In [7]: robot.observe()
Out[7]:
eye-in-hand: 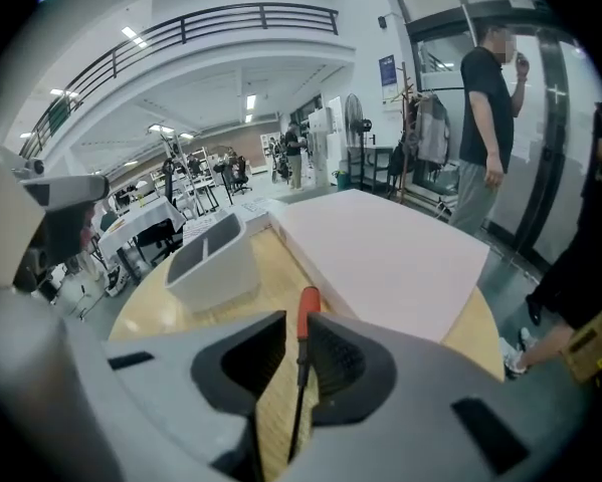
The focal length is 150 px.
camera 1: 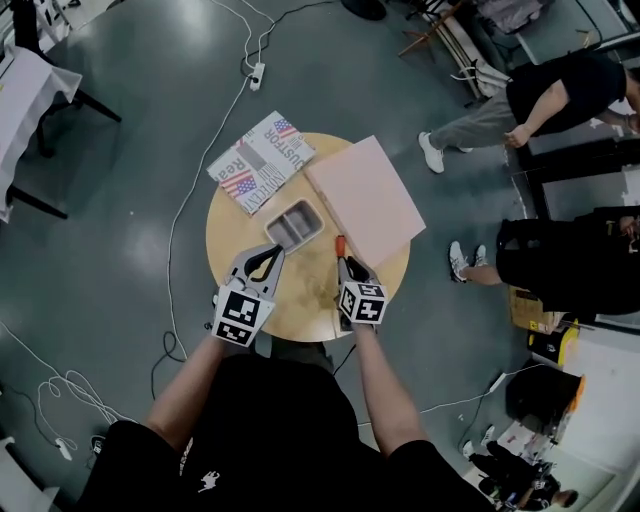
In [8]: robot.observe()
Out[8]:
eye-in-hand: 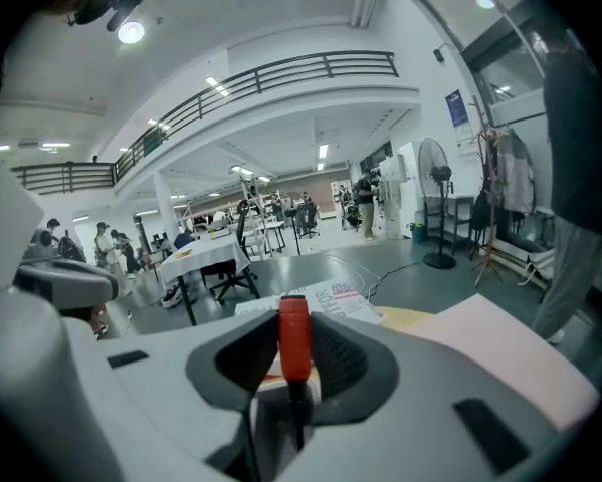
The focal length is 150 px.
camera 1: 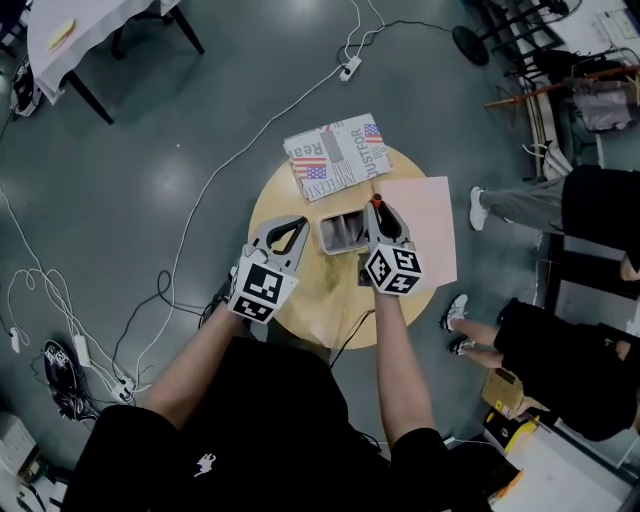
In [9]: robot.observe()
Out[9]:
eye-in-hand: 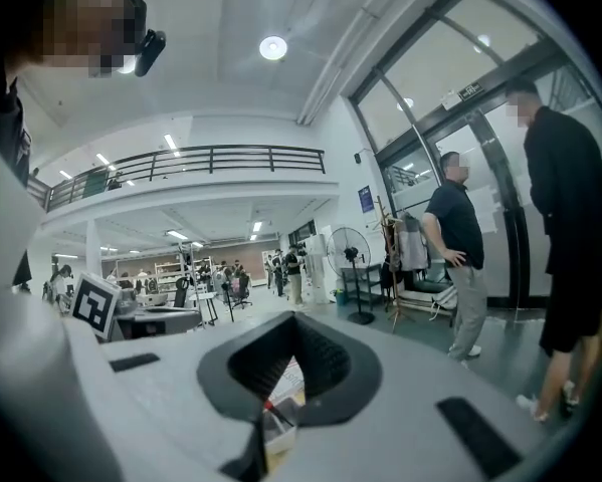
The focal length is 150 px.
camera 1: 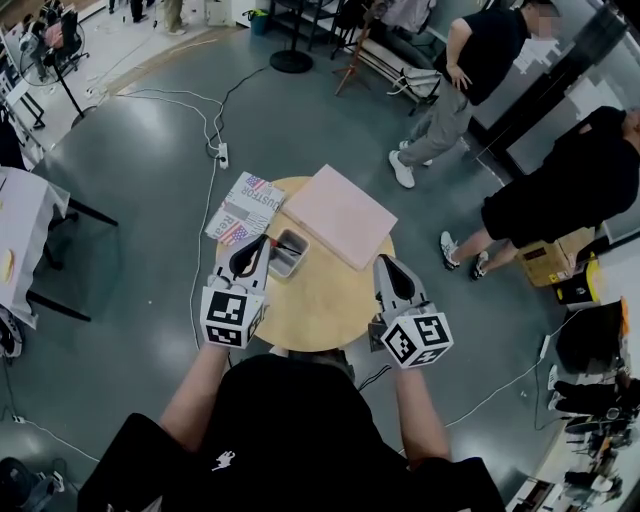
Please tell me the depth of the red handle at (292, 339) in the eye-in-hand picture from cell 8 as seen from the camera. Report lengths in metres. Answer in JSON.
{"value_m": 0.09}
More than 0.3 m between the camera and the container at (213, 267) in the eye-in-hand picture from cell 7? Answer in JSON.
{"value": false}
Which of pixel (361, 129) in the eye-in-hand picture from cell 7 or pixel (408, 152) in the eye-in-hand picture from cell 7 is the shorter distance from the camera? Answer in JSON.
{"value": "pixel (408, 152) in the eye-in-hand picture from cell 7"}
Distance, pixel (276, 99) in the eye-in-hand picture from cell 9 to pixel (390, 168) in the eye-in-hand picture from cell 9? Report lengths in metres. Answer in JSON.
{"value_m": 3.23}
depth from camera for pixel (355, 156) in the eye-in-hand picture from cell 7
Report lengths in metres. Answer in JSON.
{"value_m": 2.42}
